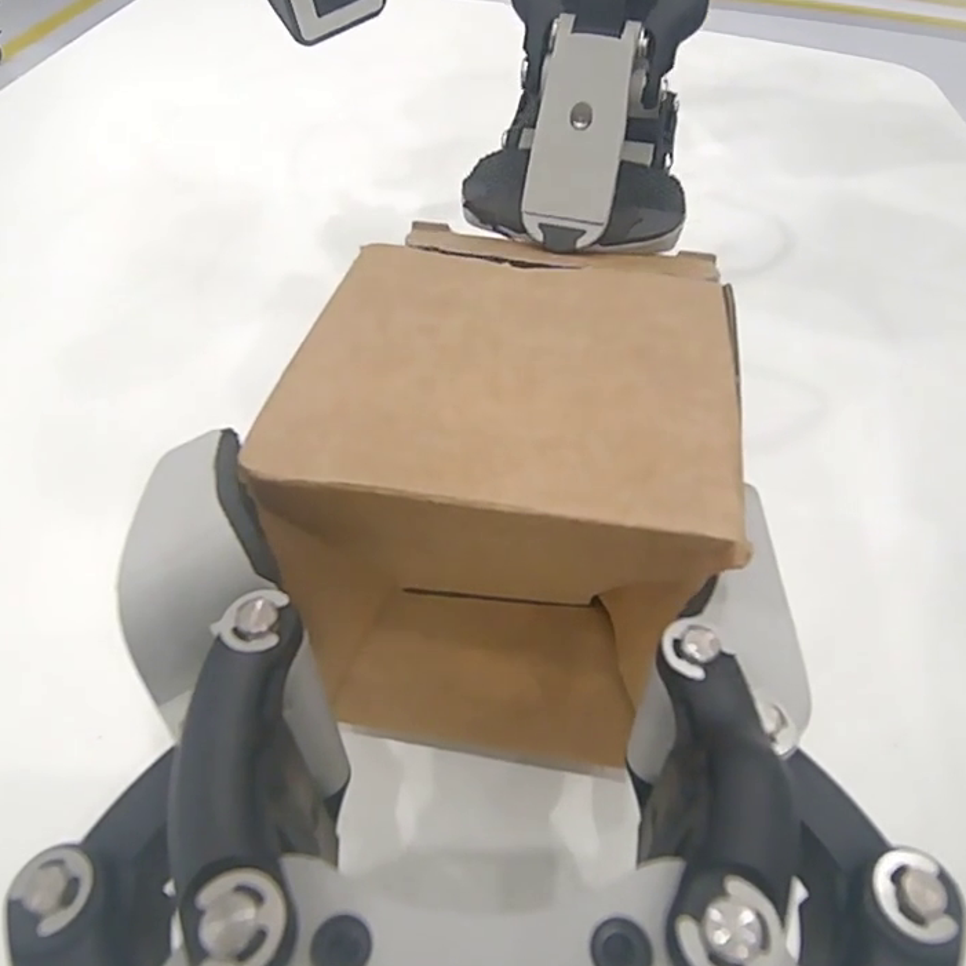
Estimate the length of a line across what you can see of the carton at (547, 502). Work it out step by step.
Real size ≈ 8.1 cm
Endpoints: (241, 468), (745, 525)
Size in the image = √((745 - 241)² + (525 - 468)²) = 507 px
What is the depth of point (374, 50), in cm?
42.5
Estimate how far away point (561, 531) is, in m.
0.106
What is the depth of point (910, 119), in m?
0.416
